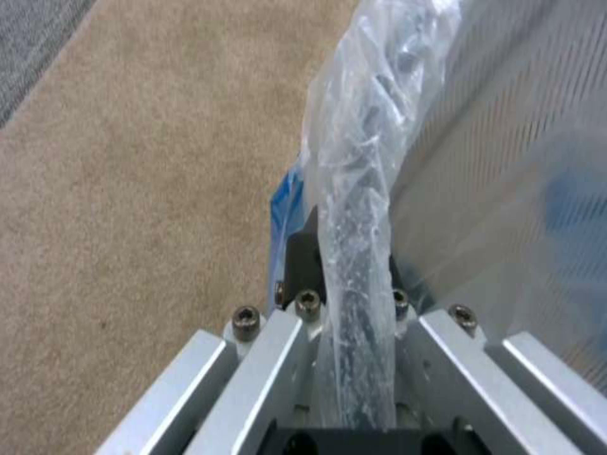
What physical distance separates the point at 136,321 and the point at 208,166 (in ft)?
0.494

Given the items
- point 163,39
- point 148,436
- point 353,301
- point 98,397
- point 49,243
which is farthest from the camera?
point 163,39

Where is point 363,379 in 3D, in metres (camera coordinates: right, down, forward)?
(0.018, 0.034, 0.093)

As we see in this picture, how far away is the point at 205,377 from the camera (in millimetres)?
75

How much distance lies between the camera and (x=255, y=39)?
0.442 m

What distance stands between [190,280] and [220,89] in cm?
19.8

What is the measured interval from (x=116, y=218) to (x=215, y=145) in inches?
4.97

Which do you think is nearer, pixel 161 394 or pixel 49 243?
pixel 161 394

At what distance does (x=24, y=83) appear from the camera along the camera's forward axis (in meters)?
0.381

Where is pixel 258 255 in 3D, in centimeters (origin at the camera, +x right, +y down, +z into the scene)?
(-5.2, 2.2, 34.3)

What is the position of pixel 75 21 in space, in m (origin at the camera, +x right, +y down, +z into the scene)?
(-0.318, -0.216, 0.417)

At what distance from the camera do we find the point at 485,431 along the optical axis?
0.066 m

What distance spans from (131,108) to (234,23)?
6.81 inches

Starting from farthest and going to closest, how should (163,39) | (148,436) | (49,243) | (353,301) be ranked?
1. (163,39)
2. (49,243)
3. (353,301)
4. (148,436)

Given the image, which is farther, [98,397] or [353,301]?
[98,397]

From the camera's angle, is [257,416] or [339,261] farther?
[339,261]

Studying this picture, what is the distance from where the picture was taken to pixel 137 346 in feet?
0.983

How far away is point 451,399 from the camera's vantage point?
76 millimetres

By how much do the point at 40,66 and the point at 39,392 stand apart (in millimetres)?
309

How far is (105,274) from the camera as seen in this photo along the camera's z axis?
313mm

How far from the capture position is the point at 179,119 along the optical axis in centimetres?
38.3

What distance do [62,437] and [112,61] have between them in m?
0.333

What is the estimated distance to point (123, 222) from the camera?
333 mm
